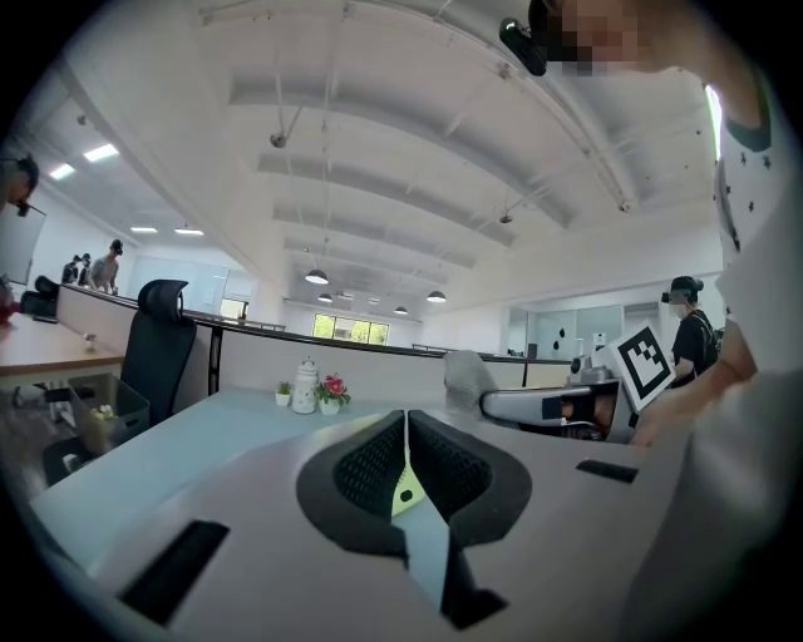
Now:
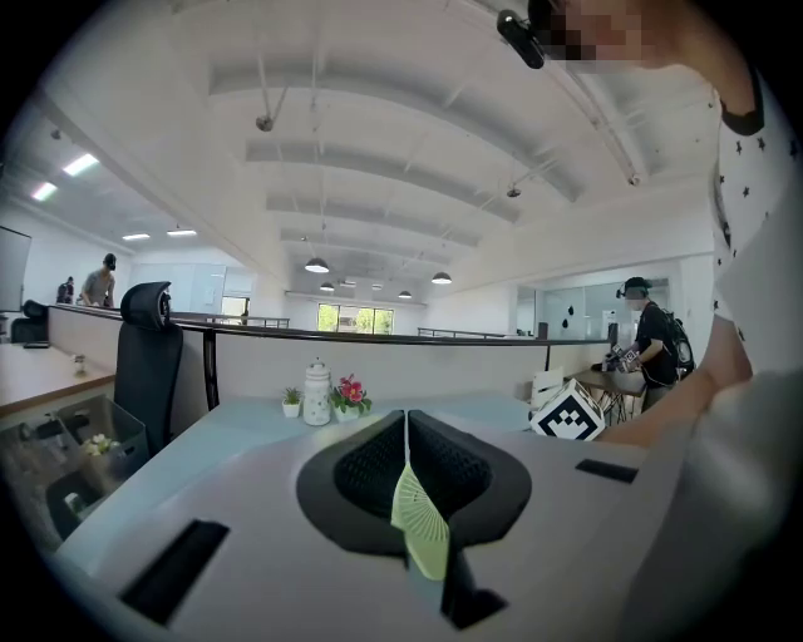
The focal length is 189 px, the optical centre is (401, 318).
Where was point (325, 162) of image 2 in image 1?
[332, 179]
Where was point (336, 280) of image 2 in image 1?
[335, 291]
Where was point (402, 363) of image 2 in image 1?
[382, 369]
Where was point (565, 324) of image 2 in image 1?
[556, 345]
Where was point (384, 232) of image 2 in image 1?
[384, 249]
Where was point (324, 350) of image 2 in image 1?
[319, 354]
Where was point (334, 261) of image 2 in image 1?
[334, 273]
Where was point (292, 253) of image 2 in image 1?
[294, 263]
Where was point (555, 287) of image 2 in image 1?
[547, 310]
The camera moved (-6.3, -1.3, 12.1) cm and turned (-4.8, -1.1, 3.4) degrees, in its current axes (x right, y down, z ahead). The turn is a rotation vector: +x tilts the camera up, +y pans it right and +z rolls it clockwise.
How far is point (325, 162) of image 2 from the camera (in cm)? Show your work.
Match in image 1: (332, 179)
Lens distortion: too large to triangulate
Depth ≈ 246.7 cm
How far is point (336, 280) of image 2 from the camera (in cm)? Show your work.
Match in image 1: (335, 291)
Lens distortion: small
With the camera's turn undone = (335, 291) rotated by (4.8, 1.1, -3.4) degrees = (336, 279)
Parallax in y = 279 - 280 = -1 px, too small to triangulate
Depth ≈ 608.0 cm
